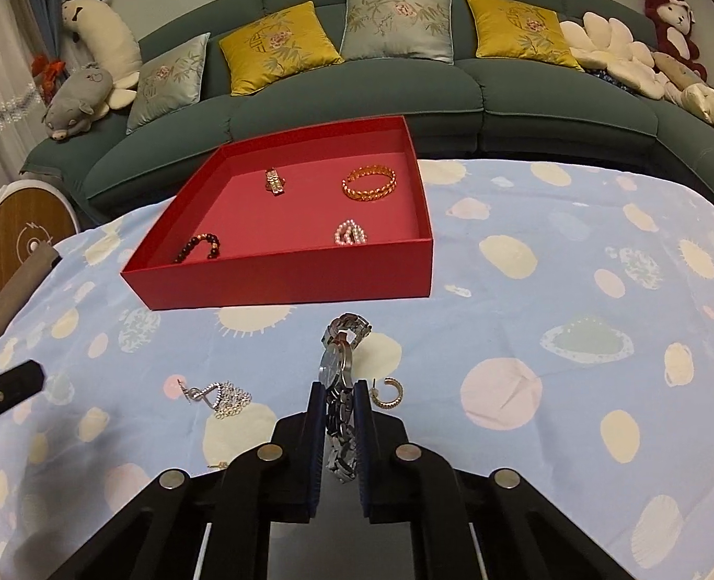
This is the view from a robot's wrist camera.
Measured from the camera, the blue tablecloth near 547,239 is 0.238 m away.
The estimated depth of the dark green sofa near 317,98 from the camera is 0.762 m.
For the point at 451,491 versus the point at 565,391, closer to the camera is the point at 451,491.
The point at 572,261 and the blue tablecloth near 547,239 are 0.030 m apart.
